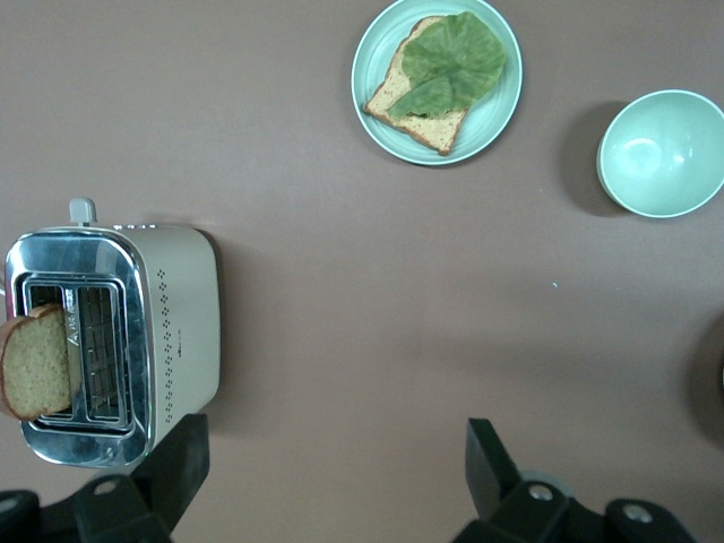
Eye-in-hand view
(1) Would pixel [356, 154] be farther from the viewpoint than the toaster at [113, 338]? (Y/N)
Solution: Y
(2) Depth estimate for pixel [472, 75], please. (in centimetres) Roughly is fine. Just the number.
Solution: 50
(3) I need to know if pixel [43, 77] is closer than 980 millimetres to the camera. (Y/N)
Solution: Y
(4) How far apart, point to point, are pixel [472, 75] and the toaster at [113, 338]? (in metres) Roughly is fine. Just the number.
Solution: 0.48
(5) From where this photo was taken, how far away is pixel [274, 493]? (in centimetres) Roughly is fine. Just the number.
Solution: 63
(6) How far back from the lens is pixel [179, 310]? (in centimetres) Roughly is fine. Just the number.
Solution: 48
